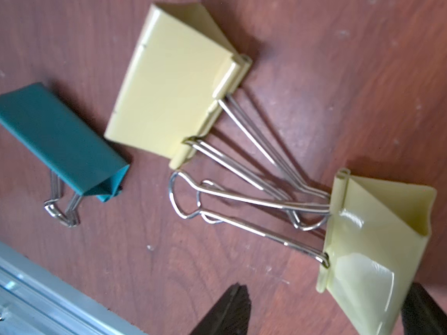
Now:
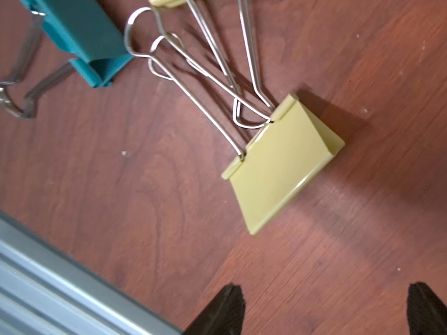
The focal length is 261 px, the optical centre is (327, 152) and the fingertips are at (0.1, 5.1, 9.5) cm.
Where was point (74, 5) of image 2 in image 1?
[71, 150]
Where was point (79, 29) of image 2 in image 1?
[77, 171]
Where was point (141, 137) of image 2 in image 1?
[157, 233]
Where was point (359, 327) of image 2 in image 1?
out of view
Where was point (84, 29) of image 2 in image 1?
[82, 169]
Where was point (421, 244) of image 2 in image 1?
out of view
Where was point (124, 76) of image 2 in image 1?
[129, 184]
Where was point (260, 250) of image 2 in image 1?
[288, 330]
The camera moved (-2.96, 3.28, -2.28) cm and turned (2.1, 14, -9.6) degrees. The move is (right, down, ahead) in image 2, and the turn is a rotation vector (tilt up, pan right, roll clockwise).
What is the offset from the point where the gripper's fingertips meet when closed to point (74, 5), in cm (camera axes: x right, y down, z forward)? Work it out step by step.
In image 1: (71, 150)
Lens distortion: small
With the camera's turn undone = (71, 150) rotated by (-2.1, -14, 9.6) degrees = (-91, 96)
Parallax in x = -91 - 74 = -165 px
Pixels from centre = -91 - 327 = -418 px
Depth = (focal length · move right - pixels from centre · move ahead) / parallax = (261 · (-2.96) - (-418) · (-2.28)) / (-165) = (-772.56 - 953.04) / (-165) = -1725.6 / (-165) = 10.5 cm
Right of the camera ≈ -10.3 cm
Down from the camera ≈ -5.6 cm
Offset = (right, down, depth) - fingertips = (-10.3, -5.6, 10.5) - (0.1, 5.1, 9.5) = (-10.4, -10.7, 1.0) cm
Between the fingers? no
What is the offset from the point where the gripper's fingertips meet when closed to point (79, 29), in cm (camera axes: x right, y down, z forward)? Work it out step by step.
In image 1: (77, 171)
Lens distortion: small
With the camera's turn undone = (77, 171) rotated by (-2.1, -14, 9.6) degrees = (-87, 126)
Parallax in x = -87 - 79 = -166 px
Pixels from centre = -87 - 327 = -414 px
Depth = (focal length · move right - pixels from centre · move ahead) / parallax = (261 · (-2.96) - (-414) · (-2.28)) / (-166) = (-772.56 - 943.92) / (-166) = -1716.48 / (-166) = 10.3 cm
Right of the camera ≈ -9.8 cm
Down from the camera ≈ -4.6 cm
Offset = (right, down, depth) - fingertips = (-9.8, -4.6, 10.3) - (0.1, 5.1, 9.5) = (-9.9, -9.7, 0.8) cm
Between the fingers? no
